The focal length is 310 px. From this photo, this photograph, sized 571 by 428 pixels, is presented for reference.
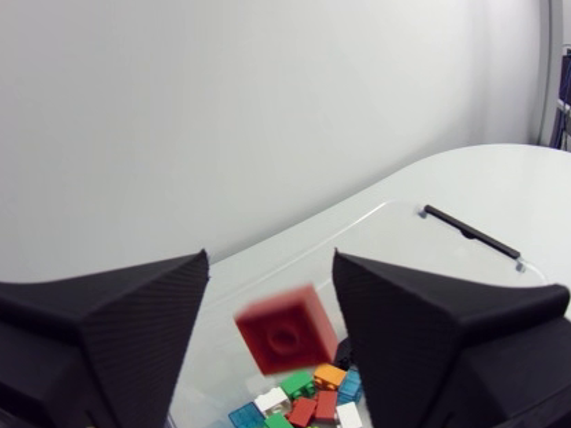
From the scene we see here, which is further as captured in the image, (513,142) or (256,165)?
(513,142)

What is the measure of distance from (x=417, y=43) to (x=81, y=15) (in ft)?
2.05

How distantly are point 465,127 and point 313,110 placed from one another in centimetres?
58.0

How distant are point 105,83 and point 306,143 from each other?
33.6 cm

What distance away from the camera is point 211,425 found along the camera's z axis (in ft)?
0.73

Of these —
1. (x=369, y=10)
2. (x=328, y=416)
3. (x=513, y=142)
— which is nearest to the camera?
(x=328, y=416)

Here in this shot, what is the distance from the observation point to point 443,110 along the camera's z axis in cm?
70.0

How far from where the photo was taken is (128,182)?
1.301 ft

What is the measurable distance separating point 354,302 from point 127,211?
0.41 metres

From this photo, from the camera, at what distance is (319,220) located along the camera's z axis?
57.3 centimetres

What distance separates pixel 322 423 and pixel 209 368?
5.43 inches

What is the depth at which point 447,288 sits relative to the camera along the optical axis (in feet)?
0.21

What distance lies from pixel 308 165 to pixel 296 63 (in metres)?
0.18

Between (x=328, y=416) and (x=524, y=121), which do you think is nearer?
(x=328, y=416)

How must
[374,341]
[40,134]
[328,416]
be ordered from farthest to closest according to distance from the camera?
[40,134] → [328,416] → [374,341]

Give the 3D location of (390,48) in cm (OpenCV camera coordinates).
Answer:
(20.9, -31.5, 52.2)

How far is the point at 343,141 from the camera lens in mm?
565

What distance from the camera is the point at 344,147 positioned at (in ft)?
1.89

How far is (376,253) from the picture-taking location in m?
0.31

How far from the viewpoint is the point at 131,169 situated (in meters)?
0.39

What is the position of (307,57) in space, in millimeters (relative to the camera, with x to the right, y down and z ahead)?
(37, -245, 446)

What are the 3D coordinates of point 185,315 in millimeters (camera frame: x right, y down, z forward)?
(-30, 32, 90)

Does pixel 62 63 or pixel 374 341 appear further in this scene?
pixel 62 63
